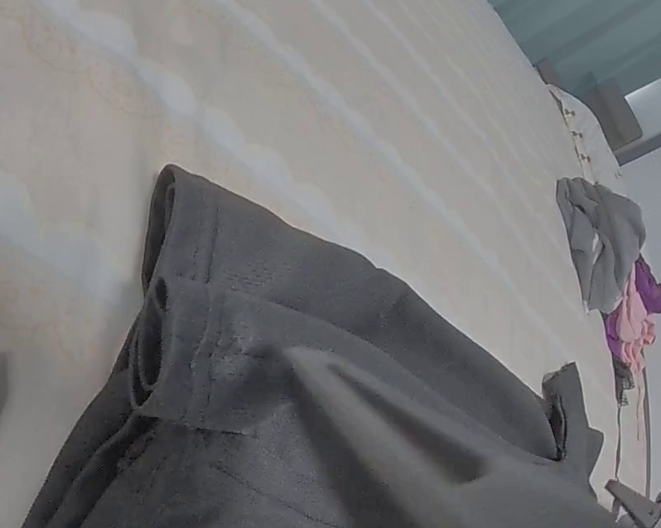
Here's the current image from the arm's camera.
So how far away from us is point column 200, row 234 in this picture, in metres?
Point column 200, row 234 sits about 0.128 m away.
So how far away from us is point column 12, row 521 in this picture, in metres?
Point column 12, row 521 sits about 0.080 m away.
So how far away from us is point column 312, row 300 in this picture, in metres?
Point column 312, row 300 sits about 0.167 m away.
